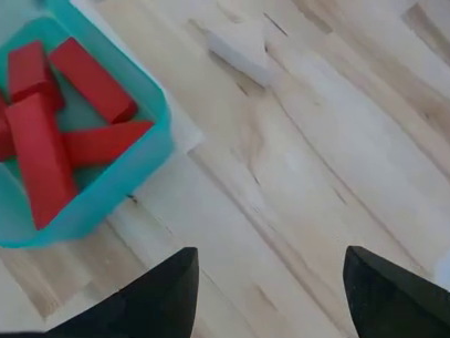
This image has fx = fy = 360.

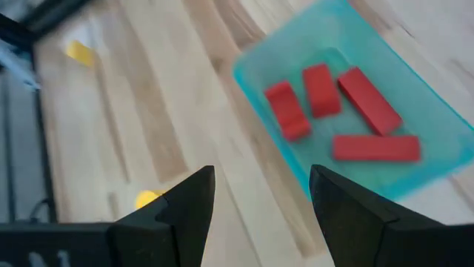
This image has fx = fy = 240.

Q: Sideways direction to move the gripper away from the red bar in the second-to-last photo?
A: right
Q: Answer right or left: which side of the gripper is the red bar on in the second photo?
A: right
